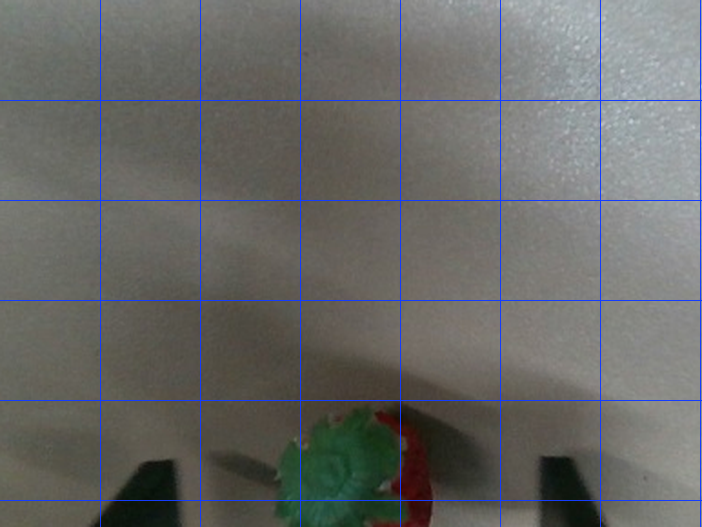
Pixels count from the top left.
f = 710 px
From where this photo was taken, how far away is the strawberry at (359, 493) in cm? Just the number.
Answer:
13.6
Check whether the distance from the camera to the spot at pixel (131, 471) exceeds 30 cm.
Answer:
No
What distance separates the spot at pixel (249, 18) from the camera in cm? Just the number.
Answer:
13.2
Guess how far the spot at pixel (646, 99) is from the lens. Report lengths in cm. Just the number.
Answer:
12.8
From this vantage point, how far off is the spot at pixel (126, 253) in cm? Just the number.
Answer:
14.7
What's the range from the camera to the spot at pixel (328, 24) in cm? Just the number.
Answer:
13.1
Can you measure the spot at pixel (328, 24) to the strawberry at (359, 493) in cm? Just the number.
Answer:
8.9
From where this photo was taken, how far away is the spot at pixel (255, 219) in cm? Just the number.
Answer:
14.3
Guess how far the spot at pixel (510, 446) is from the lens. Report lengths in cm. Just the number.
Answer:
15.1
